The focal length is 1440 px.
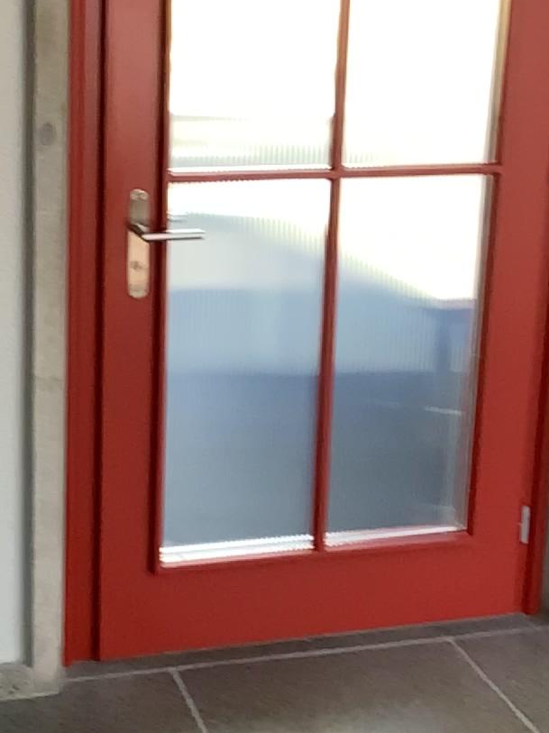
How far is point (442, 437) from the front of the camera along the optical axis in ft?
11.3

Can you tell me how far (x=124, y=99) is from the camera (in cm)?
288

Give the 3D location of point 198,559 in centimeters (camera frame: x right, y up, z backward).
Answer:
(-17, -43, -326)

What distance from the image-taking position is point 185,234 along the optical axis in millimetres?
3014

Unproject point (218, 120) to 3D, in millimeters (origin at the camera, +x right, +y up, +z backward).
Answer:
(-113, 510, -2962)

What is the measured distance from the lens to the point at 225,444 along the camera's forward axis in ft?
10.5

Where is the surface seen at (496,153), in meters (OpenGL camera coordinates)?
(0.50, 0.48, -3.27)

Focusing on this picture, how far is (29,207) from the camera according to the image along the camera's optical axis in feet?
9.22

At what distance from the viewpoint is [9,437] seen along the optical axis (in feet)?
9.73

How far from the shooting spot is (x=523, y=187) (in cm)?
330

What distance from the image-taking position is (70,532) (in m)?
3.08

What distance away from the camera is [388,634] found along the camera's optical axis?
11.3ft
